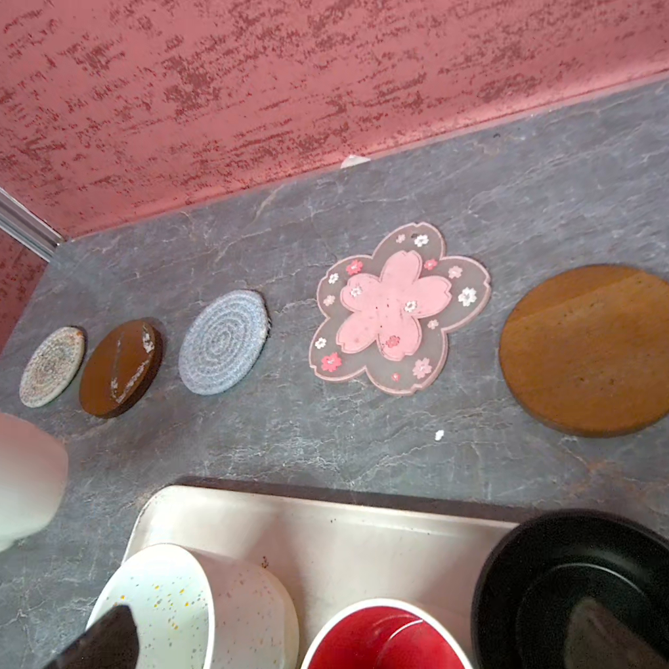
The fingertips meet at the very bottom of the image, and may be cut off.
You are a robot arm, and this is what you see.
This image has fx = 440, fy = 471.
How much left-right adjustment before the fingers are lined up with the tray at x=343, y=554 in millimeters?
Answer: left 3 mm
How far does the hand have to reach forward to get level with the speckled cup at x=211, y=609 in millimeters?
Answer: 82 mm
I need the approach-axis distance from the fingertips to the tray. (in millimeters)
Answer: 153 mm
How much do the fingers need to go left or right to get in line with the speckled cup in millimeters?
Answer: left 66 mm
